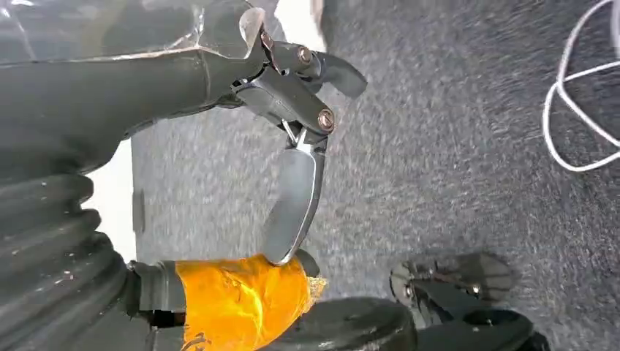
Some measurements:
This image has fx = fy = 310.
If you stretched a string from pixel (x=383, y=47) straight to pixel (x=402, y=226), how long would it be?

about 43.8 centimeters

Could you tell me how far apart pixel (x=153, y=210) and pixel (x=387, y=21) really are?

about 108.5 centimeters

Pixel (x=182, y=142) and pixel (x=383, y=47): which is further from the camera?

pixel (x=182, y=142)

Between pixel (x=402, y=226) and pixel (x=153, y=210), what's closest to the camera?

pixel (x=402, y=226)

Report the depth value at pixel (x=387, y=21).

about 76.9 centimeters

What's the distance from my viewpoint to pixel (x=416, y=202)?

about 70.7 centimeters

